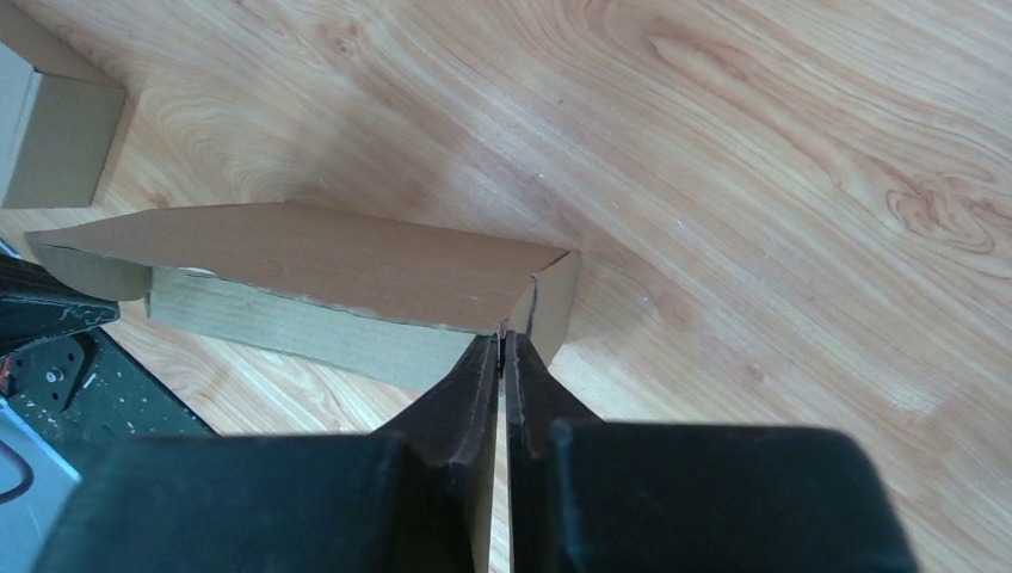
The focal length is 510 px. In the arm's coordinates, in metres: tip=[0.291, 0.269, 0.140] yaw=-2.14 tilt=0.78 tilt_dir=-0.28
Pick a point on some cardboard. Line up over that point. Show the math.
Cardboard: at (61, 98)
Where the gripper would land: (557, 285)
Gap right in the image ~ -0.285 m
Gap up in the image ~ 0.105 m
Image right, in the arm's axes = (cos(yaw), sin(yaw)) = (cos(-2.14), sin(-2.14)) = (-0.539, -0.842)
Image up, in the arm's axes = (-sin(yaw), cos(yaw)) = (0.842, -0.539)
Move = gap right * image right + gap up * image up = -0.285 * (-0.539, -0.842) + 0.105 * (0.842, -0.539) = (0.242, 0.183) m
Goal = tip + move = (0.291, 0.269) + (0.242, 0.183) = (0.533, 0.452) m
Distance to move = sqrt(0.242**2 + 0.183**2) = 0.303 m
Already lined up (within 0.02 m)? 0.303 >= 0.02, so no
